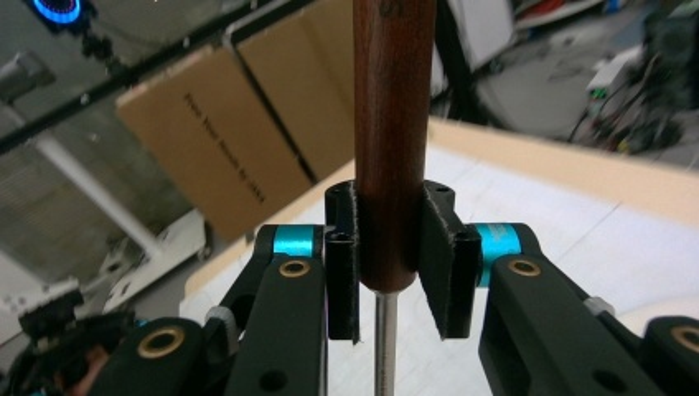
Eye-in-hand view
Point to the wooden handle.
(x=394, y=141)

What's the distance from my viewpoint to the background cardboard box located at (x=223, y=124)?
The background cardboard box located at (x=223, y=124) lies at roughly 1.9 metres from the camera.

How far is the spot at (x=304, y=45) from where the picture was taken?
From the viewpoint of this photo, the spot at (x=304, y=45) is 1.9 metres away.

